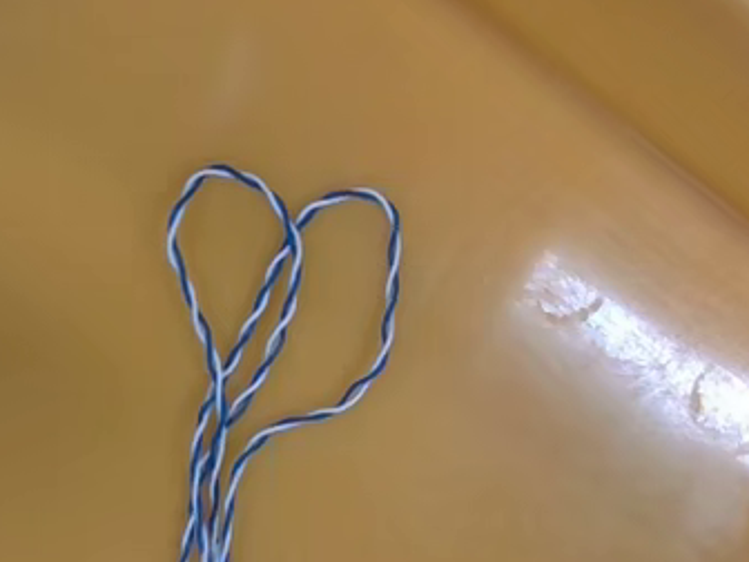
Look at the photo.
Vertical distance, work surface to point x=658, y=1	2.9 centimeters
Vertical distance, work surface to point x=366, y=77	0.0 centimeters
